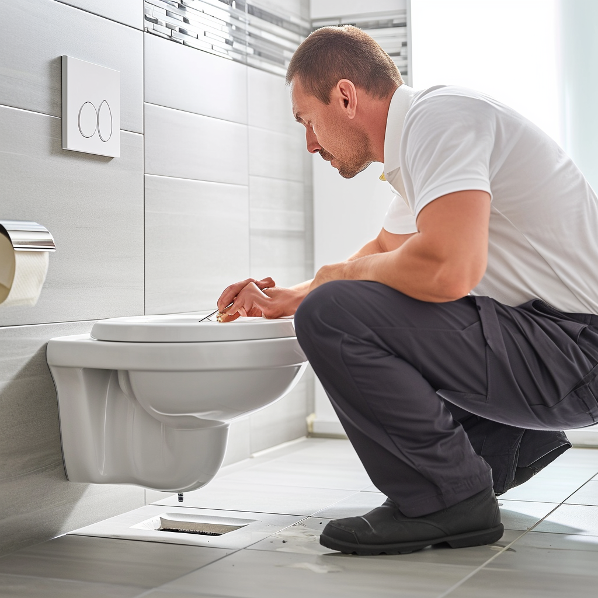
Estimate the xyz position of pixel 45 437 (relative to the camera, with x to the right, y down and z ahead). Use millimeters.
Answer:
(-517, 282, 1614)

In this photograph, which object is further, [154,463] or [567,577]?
[154,463]

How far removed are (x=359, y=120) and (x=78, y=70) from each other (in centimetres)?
61

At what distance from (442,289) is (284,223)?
1.40 metres

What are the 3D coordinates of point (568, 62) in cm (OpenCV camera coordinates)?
(86, -75, 253)

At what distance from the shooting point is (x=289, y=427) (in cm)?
267

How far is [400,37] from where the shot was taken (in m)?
2.72

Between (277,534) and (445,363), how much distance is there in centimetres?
51

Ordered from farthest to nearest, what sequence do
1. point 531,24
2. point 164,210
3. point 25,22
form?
point 531,24 → point 164,210 → point 25,22

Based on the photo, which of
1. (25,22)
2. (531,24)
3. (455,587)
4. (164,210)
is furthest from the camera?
(531,24)

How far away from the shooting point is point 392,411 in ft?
4.42

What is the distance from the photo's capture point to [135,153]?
189 cm

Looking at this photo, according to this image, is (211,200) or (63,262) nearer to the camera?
(63,262)

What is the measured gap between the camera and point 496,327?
138cm

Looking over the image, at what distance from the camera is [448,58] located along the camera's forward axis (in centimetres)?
266

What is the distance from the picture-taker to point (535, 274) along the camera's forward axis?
1.45m

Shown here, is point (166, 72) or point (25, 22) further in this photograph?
point (166, 72)

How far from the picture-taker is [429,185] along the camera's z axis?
4.13ft

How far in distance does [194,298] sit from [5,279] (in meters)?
0.82

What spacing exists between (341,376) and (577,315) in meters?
0.45

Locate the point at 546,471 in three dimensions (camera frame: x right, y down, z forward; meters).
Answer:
(0.67, 0.46, 2.13)

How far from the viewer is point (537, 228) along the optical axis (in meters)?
1.42

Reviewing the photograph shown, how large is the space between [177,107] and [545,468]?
4.56ft
